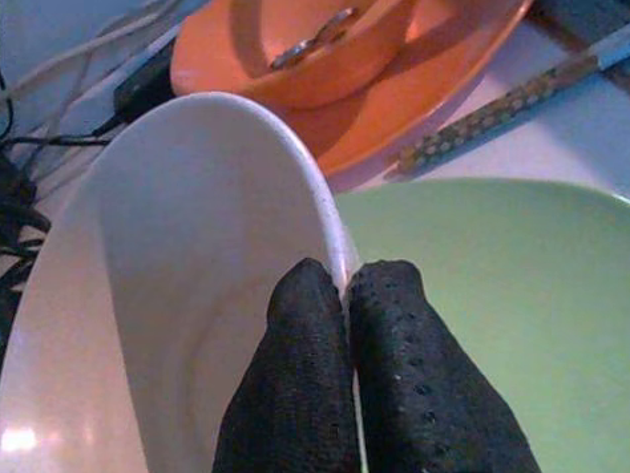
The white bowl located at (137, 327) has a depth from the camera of 7.3 in.
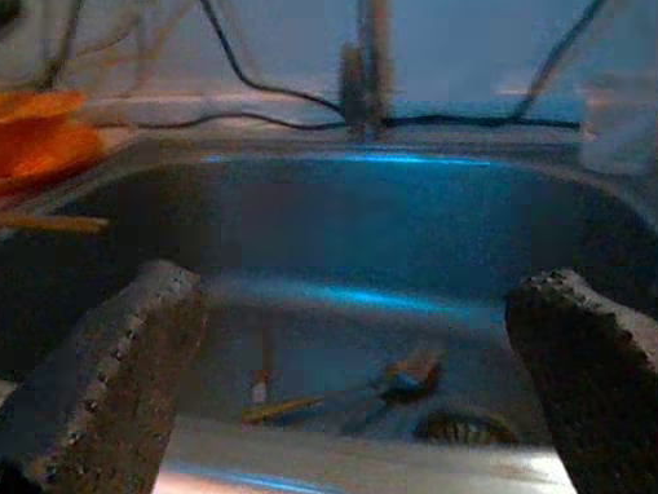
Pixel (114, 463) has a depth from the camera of 2.6 in.
